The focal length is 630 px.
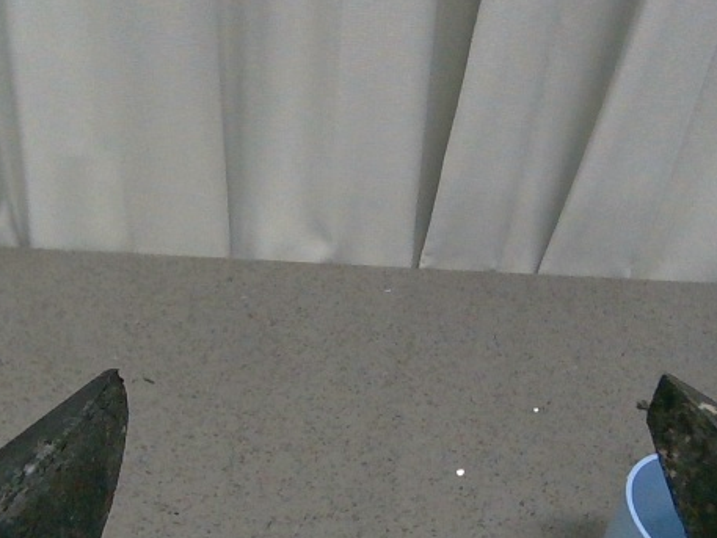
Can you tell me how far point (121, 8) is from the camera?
0.51 metres

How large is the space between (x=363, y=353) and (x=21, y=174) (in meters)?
0.38

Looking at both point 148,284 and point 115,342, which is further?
point 148,284

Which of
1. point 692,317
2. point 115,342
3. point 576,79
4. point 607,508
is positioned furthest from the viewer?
point 692,317

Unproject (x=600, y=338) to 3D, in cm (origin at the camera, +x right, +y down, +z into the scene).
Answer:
(22.2, 6.4, 58.8)

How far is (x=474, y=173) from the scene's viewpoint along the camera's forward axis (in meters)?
0.60

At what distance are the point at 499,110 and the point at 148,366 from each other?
0.37m

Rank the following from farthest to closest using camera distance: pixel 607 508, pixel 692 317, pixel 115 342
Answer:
1. pixel 692 317
2. pixel 115 342
3. pixel 607 508

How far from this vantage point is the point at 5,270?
590 millimetres

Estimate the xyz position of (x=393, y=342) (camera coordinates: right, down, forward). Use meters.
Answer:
(0.030, 0.065, 0.553)

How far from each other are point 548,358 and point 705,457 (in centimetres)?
48.6

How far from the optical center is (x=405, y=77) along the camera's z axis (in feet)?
1.81

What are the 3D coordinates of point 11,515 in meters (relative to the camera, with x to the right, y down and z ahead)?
(-0.038, 0.027, 0.066)

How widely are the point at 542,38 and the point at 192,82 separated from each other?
11.92 inches

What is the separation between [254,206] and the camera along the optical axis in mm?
627

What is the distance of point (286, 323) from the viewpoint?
560 millimetres

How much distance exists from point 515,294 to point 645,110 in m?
0.20

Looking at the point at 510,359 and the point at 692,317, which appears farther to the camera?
the point at 692,317

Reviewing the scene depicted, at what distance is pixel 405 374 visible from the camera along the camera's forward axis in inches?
20.41

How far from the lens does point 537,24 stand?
0.53 metres

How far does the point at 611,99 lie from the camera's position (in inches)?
22.18

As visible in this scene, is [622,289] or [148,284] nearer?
[148,284]

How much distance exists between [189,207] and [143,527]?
328mm
